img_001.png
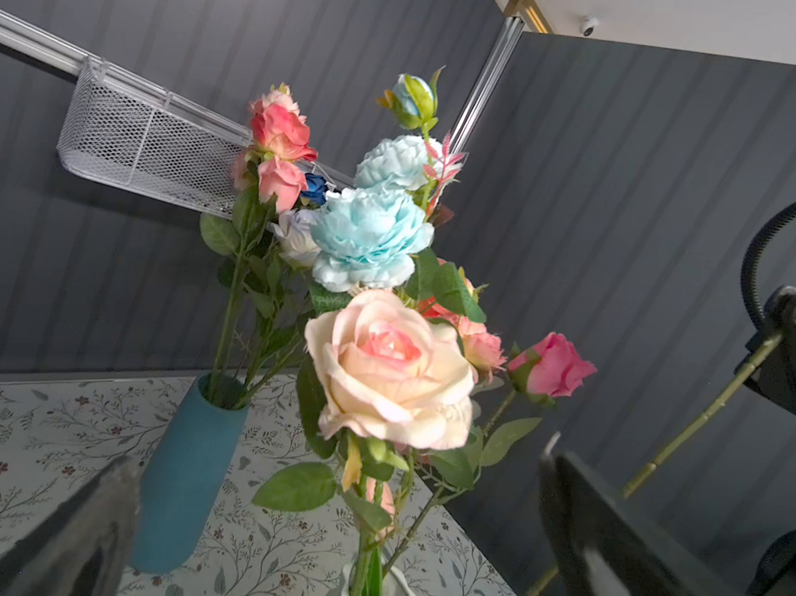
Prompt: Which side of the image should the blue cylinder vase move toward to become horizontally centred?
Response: Right

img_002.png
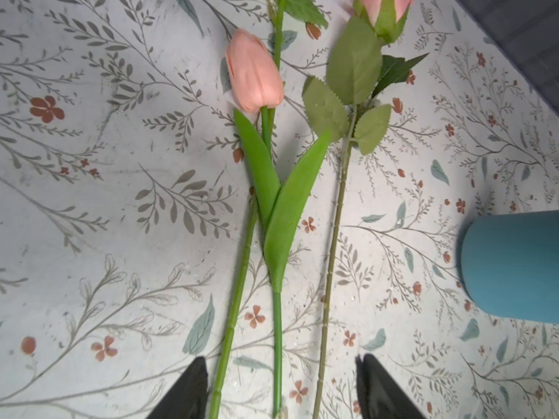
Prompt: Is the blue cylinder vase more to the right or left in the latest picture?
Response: Right

